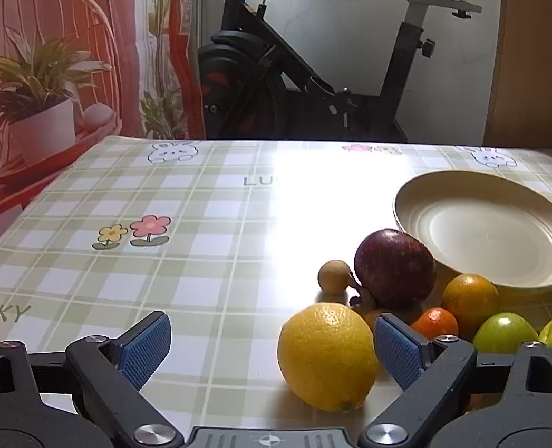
Compute the depth of the spot at (302, 128) in camera coordinates.
1262 mm.
At what distance from the camera does the spot at (55, 305) appear?
280 mm.
Quick one: depth of the spot at (363, 378)?
188 mm.
Give me the range from the camera to the spot at (388, 0).
1136 mm.
Give the depth of the spot at (509, 247) relative to the camera.
323 mm.
